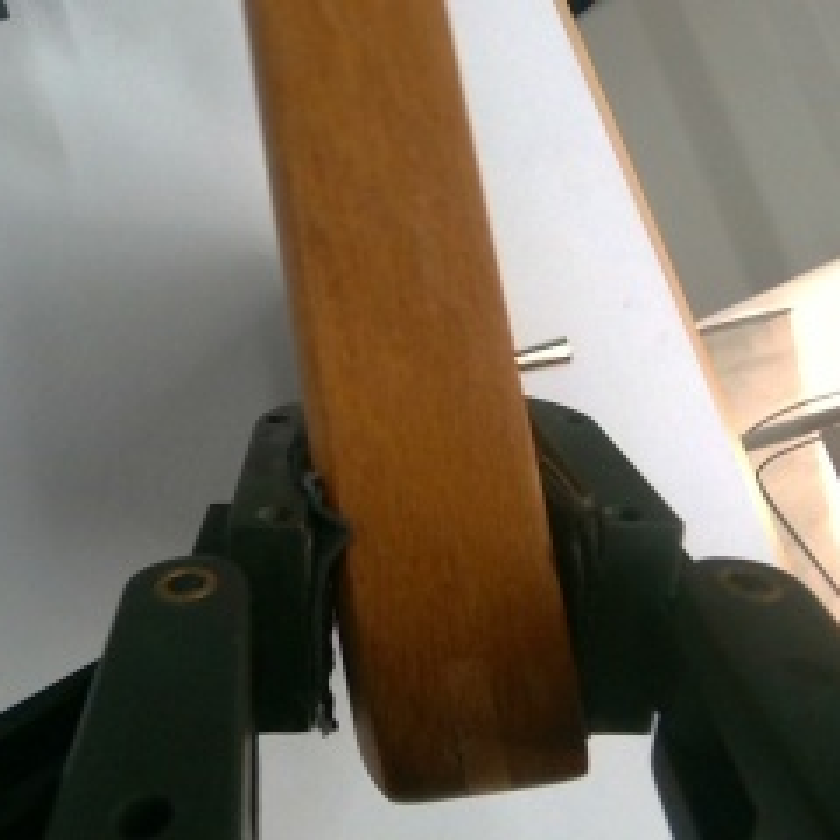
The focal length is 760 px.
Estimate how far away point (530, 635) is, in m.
0.081
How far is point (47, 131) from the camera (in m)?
0.209
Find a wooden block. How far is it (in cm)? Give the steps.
Location: (439, 579)
Edges: (307, 408), (517, 371)
Span in pixels = sqrt((517 - 307)^2 + (408 - 371)^2) = 213 px
True span: about 2.4 cm
Depth = focal length * true span / span in pixels = 760 * 2.4 / 213 = 8.6 cm
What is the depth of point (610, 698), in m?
0.081
